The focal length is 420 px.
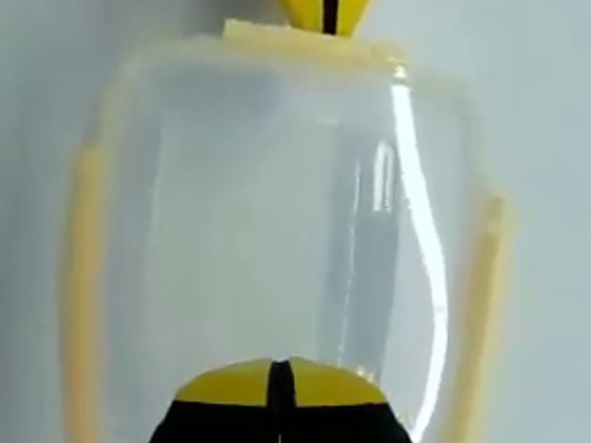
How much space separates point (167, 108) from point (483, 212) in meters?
0.178

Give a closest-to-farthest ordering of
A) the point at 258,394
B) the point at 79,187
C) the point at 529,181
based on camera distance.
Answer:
the point at 258,394 → the point at 79,187 → the point at 529,181

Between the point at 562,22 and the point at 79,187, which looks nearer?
the point at 79,187

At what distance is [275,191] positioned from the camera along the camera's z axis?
20.0cm

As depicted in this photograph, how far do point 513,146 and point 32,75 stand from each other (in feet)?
0.912

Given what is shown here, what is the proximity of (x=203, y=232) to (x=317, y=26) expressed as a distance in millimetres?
109

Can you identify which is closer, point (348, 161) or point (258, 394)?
point (258, 394)

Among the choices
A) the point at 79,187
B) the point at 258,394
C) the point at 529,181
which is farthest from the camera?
the point at 529,181

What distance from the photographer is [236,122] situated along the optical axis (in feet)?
0.646

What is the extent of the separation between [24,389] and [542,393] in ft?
1.039

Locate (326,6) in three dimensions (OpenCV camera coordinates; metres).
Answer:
(0.012, -0.077, 0.135)

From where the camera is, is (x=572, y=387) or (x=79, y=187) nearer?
(x=79, y=187)

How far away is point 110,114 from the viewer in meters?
0.188

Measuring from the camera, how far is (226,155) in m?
0.196

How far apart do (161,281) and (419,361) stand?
0.141 meters

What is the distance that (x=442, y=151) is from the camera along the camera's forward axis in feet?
0.696

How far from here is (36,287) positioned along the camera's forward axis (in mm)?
183

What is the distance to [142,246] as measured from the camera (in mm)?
191

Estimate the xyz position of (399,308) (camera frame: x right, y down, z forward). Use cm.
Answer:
(5.4, 4.6, 20.9)

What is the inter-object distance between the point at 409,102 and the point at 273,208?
0.302 ft

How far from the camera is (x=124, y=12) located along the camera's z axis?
0.188 metres

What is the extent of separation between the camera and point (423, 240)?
0.210m

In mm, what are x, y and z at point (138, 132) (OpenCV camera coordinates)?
(-77, -43, 190)
